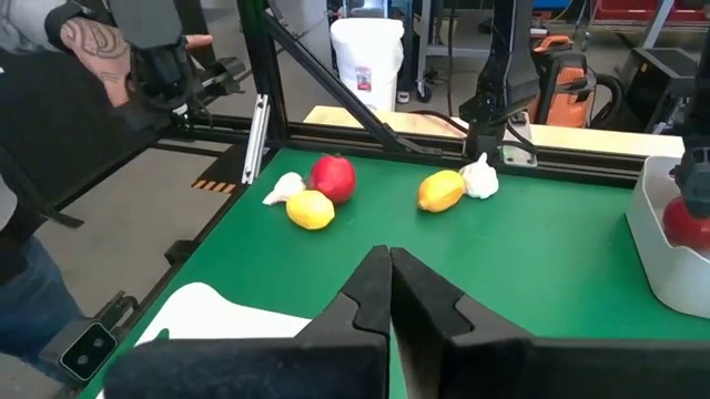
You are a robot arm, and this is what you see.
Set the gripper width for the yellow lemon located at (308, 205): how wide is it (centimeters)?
about 6.5 cm
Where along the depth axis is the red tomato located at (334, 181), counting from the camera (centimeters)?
about 49.9 cm
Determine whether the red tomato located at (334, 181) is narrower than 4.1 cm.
no
